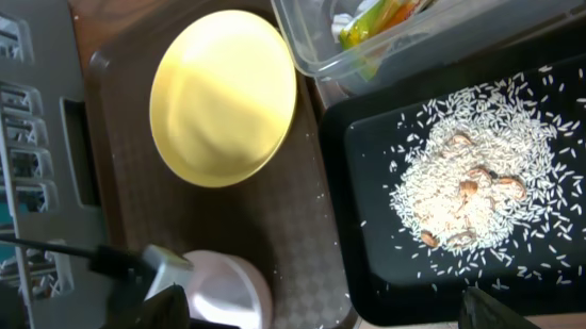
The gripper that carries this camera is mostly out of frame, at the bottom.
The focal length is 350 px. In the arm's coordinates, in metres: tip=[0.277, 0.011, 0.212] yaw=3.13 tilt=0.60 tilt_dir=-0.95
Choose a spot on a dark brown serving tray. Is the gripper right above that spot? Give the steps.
Dark brown serving tray: at (260, 219)
Where the gripper would land: (417, 242)
Error right in the image: about -0.156 m
Error up in the image: about 0.016 m
Image right, in the arm's axes = (cos(yaw), sin(yaw)) = (cos(3.13), sin(3.13)) = (-1.000, 0.012)
Image up, in the arm's axes = (-sin(yaw), cos(yaw)) = (-0.012, -1.000)
Move = error right * image right + error up * image up = -0.156 * (-1.000, 0.012) + 0.016 * (-0.012, -1.000) = (0.156, -0.018) m
Goal = tip + move = (0.277, 0.011) + (0.156, -0.018) = (0.433, -0.007) m
Distance to move = sqrt(0.156^2 + (-0.018)^2) = 0.157 m
Lined up (within 0.02 m)? 0.157 >= 0.02, so no
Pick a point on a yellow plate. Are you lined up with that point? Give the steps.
Yellow plate: at (224, 85)
Where the gripper would land: (417, 242)
Error right in the image: about -0.202 m
Error up in the image: about 0.162 m
Image right, in the arm's axes = (cos(yaw), sin(yaw)) = (cos(3.13), sin(3.13)) = (-1.000, 0.012)
Image up, in the arm's axes = (-sin(yaw), cos(yaw)) = (-0.012, -1.000)
Move = error right * image right + error up * image up = -0.202 * (-1.000, 0.012) + 0.162 * (-0.012, -1.000) = (0.200, -0.164) m
Goal = tip + move = (0.277, 0.011) + (0.200, -0.164) = (0.477, -0.153) m
Distance to move = sqrt(0.200^2 + (-0.164)^2) = 0.259 m
Lined up (within 0.02 m)? 0.259 >= 0.02, so no
